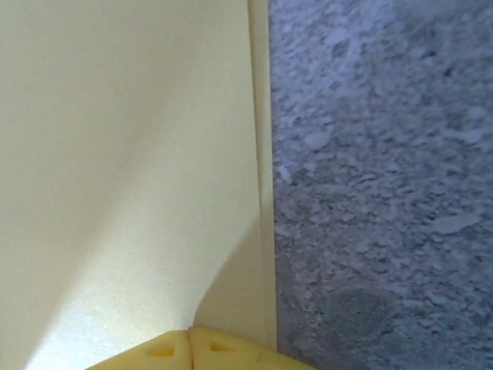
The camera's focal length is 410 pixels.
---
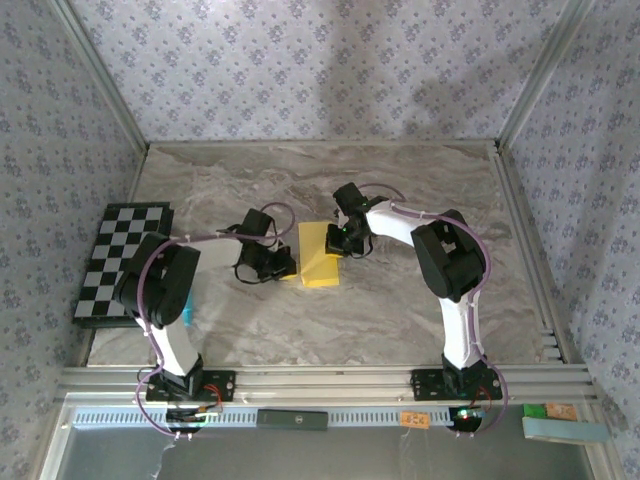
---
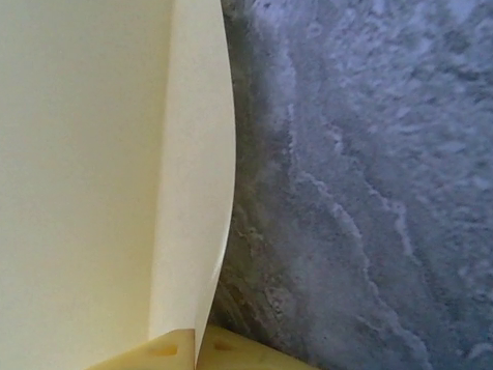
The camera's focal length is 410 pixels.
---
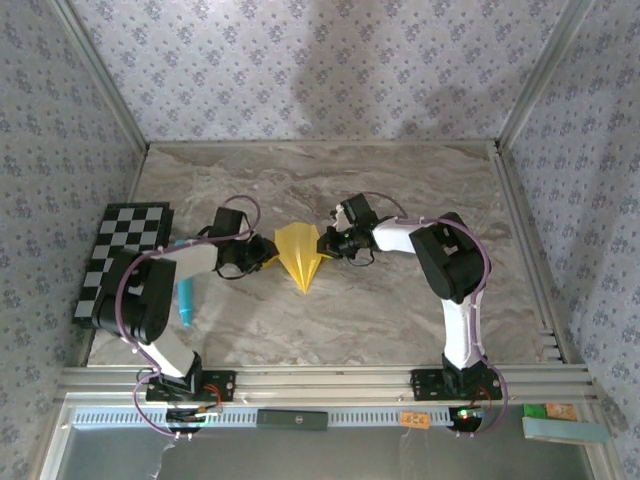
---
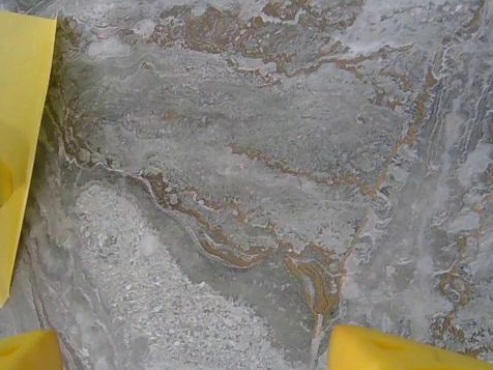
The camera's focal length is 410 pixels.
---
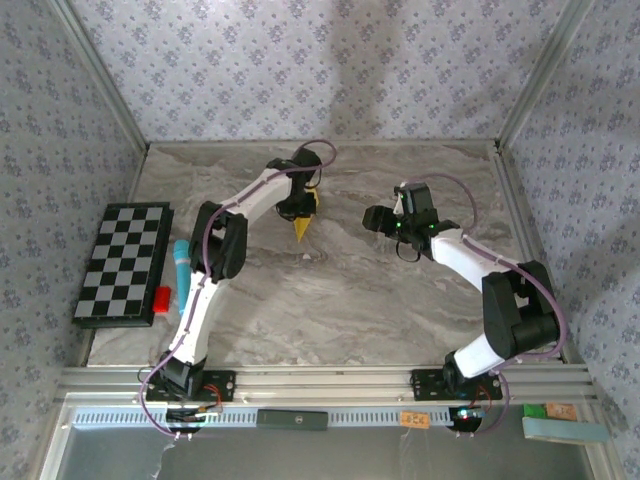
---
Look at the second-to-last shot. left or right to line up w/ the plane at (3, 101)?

left

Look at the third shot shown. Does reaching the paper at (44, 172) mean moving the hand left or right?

left

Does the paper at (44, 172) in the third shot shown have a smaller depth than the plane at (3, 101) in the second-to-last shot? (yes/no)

yes

